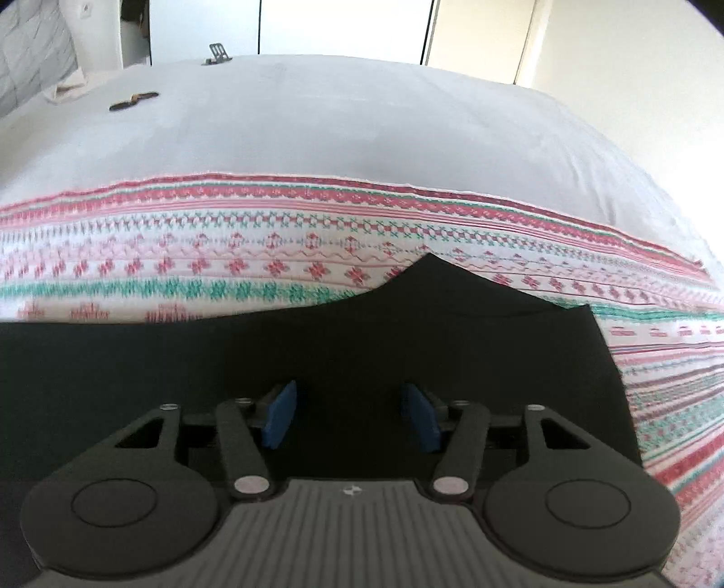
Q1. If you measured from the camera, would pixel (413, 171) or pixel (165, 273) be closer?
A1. pixel (165, 273)

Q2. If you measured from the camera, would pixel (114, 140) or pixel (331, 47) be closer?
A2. pixel (114, 140)

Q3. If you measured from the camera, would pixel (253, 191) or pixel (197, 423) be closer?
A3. pixel (197, 423)

